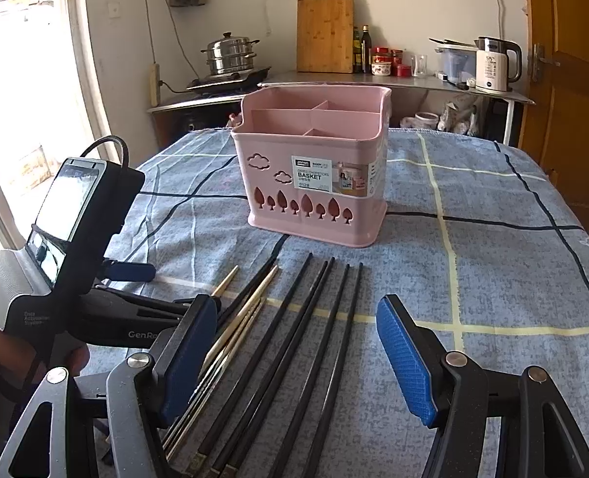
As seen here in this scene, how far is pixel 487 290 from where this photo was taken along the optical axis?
0.216m

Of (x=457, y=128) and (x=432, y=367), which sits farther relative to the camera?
(x=457, y=128)

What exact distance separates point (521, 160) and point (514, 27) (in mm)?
1338

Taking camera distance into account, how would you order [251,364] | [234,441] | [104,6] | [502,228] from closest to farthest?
[234,441], [251,364], [502,228], [104,6]

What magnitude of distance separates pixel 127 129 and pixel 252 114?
4.218 feet

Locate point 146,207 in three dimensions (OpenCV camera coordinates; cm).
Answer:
(-21.1, -4.3, 39.0)

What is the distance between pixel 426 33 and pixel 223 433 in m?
1.700

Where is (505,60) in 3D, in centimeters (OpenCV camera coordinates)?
(83.1, -68.7, 79.6)

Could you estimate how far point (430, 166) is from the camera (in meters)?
0.416

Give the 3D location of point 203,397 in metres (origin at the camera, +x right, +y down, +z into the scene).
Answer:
(-0.061, 0.107, 0.175)

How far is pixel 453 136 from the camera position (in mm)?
502

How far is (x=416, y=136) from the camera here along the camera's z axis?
510mm

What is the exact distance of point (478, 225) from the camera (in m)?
0.289

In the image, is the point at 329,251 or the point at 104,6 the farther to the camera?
the point at 104,6

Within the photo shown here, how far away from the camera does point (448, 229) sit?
29.1 centimetres

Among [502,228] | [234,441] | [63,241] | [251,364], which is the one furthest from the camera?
[502,228]

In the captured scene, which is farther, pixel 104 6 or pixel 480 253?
pixel 104 6

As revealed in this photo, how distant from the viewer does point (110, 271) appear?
0.806ft

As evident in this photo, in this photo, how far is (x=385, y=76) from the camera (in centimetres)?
122.5

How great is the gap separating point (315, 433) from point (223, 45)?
1.515 m

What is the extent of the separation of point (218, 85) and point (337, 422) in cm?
137.9

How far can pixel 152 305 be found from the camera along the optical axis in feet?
0.566

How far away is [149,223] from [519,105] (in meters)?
1.448
